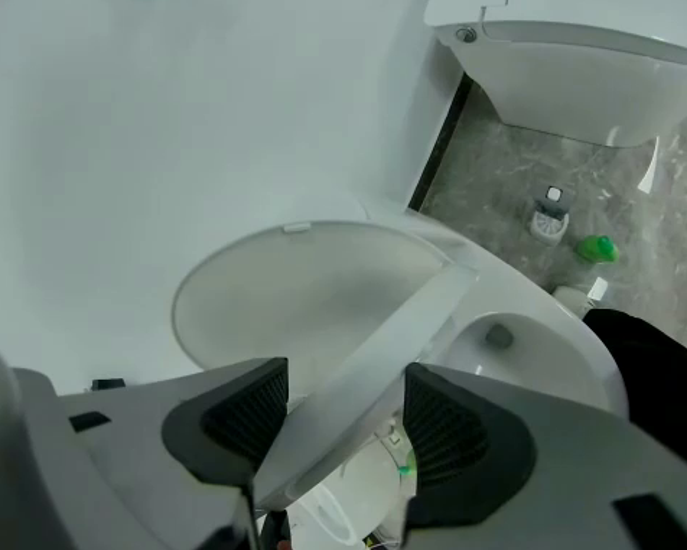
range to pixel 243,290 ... 24.4cm
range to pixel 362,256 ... 29.0cm
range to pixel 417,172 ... 72.2cm
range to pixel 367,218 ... 28.0cm
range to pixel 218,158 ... 36.6cm
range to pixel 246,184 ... 43.1cm
